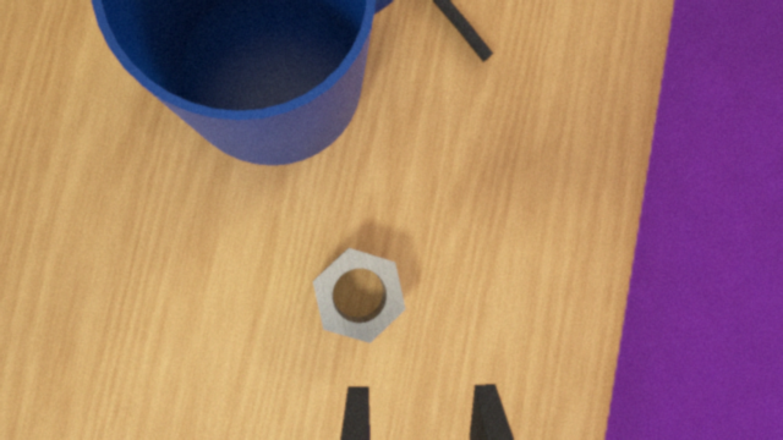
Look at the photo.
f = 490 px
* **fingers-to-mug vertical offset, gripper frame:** 2.6 in up
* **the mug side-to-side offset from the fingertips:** 2.9 in left
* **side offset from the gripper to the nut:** 0.6 in left
